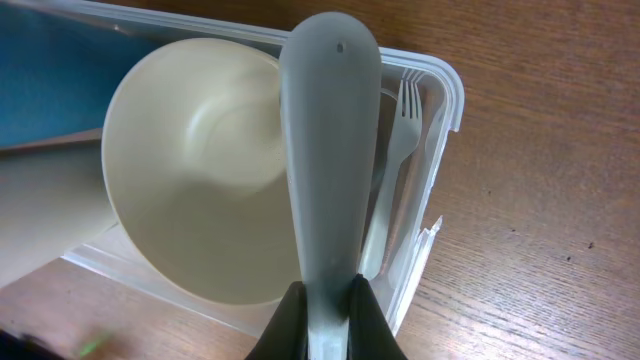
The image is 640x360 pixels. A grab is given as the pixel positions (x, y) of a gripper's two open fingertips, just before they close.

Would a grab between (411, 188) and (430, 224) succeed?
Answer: No

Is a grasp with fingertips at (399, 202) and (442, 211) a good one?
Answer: Yes

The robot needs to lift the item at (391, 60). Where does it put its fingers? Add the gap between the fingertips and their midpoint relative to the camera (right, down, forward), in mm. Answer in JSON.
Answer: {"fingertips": [[392, 202], [446, 205]], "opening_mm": 32, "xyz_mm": [63, 15, 202]}

